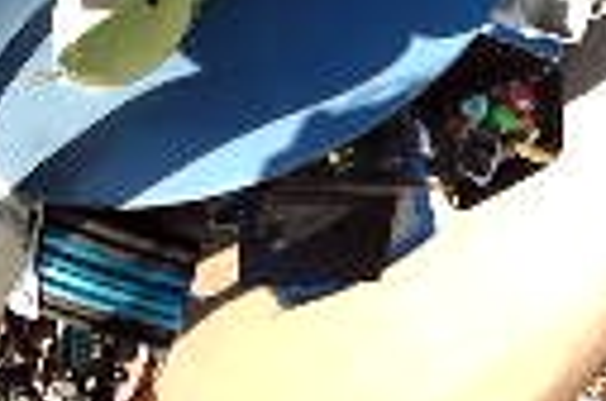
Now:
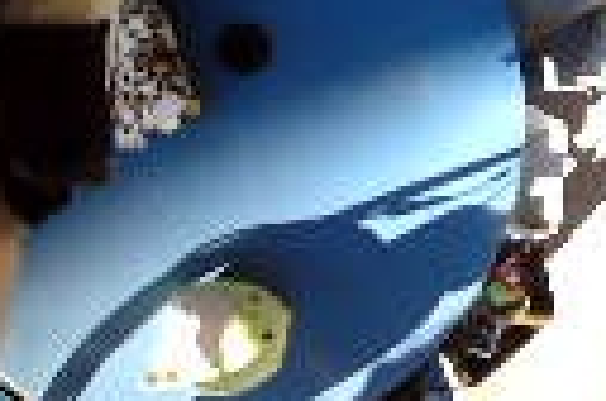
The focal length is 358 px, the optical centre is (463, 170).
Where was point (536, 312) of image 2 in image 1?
[542, 148]
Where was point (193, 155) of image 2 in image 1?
out of view
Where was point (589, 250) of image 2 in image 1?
out of view
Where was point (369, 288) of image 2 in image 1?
out of view
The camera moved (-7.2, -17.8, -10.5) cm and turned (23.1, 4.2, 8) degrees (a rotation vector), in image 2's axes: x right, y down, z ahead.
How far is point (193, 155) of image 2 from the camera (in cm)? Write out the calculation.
Same point in image 1: out of view, so can't triangulate
Depth ≈ 35.8 cm
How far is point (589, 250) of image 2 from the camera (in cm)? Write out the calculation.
Same point in image 1: out of view, so can't triangulate
Depth ≈ 236.2 cm
